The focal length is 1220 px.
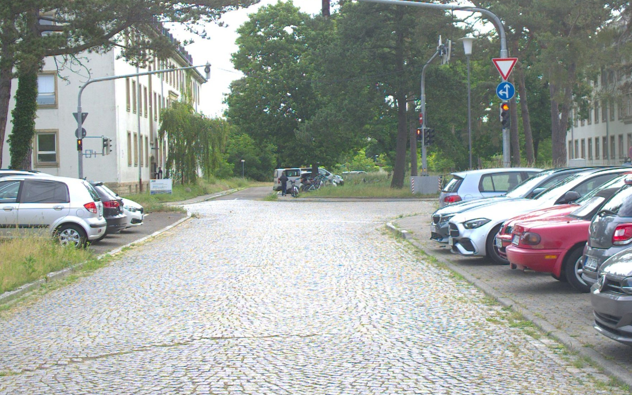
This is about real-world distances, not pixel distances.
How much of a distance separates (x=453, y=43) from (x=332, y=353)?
152ft

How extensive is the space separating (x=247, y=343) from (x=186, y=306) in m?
3.08

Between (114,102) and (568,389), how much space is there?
65.6 m

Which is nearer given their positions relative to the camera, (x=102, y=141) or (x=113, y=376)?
(x=113, y=376)

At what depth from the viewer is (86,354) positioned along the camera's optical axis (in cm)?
1027

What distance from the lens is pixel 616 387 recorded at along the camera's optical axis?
344 inches

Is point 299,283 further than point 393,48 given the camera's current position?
No

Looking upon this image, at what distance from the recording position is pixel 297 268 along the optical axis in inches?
727

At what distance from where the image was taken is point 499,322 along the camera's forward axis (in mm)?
12488

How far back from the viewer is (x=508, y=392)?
8442 mm

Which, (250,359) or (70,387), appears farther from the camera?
(250,359)

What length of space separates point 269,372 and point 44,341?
3.06 meters

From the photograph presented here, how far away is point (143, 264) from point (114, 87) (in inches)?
2093

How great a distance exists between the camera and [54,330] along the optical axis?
1194 cm

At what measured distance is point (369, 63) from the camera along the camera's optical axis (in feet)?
213

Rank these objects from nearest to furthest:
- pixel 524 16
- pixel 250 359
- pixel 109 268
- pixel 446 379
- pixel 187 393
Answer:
pixel 187 393, pixel 446 379, pixel 250 359, pixel 109 268, pixel 524 16

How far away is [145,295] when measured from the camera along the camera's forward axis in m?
15.1

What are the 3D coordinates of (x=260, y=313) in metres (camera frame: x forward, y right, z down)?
(12.76, -0.58, 1.20)

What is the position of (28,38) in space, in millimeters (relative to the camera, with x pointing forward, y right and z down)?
(40044, -9436, -5178)

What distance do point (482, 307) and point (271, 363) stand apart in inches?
201

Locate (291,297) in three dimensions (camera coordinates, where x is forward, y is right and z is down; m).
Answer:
(14.36, -0.29, 1.17)

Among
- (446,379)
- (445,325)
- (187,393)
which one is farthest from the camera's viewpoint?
(445,325)

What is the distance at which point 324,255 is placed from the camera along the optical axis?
2130cm
